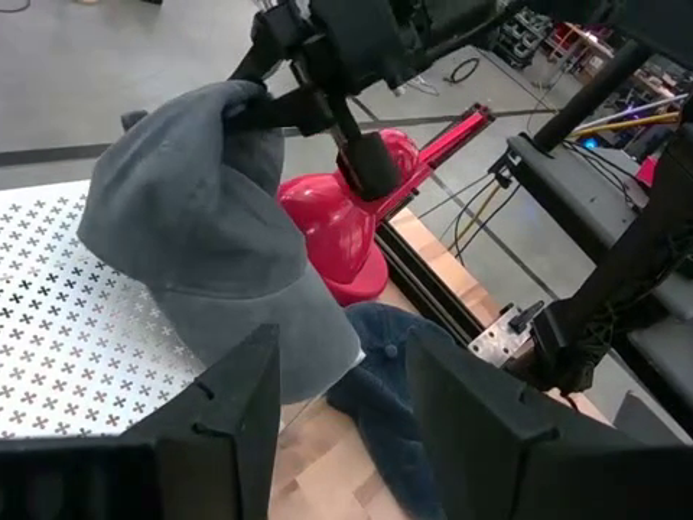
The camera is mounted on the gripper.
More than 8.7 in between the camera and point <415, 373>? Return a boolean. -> False
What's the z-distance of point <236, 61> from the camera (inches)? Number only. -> 118.2
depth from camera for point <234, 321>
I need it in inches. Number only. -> 11.5
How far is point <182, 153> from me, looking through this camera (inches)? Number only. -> 10.3
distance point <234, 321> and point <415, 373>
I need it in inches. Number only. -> 8.2
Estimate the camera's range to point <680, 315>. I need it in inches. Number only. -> 33.2
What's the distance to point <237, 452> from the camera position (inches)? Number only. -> 2.4
